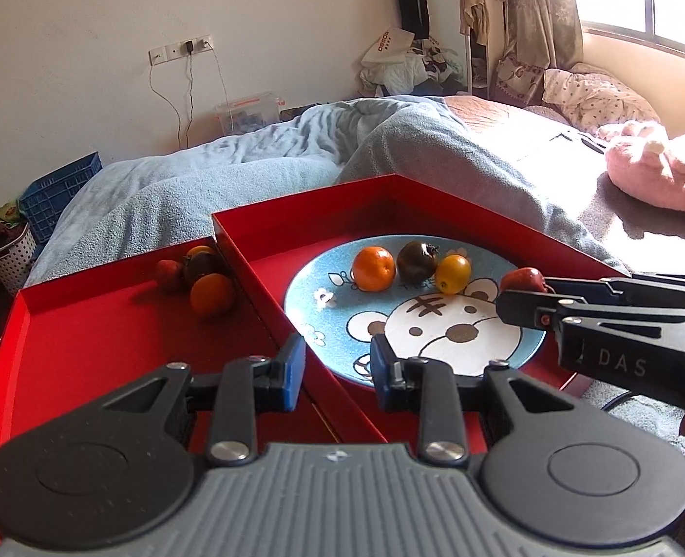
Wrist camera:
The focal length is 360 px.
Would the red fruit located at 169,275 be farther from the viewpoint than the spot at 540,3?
No

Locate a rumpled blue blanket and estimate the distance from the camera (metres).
241,171, 0.53 metres

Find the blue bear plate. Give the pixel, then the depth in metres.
339,352, 0.26 metres

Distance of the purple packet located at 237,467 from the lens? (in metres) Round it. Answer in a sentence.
This photo doesn't show any purple packet.

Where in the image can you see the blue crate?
59,196

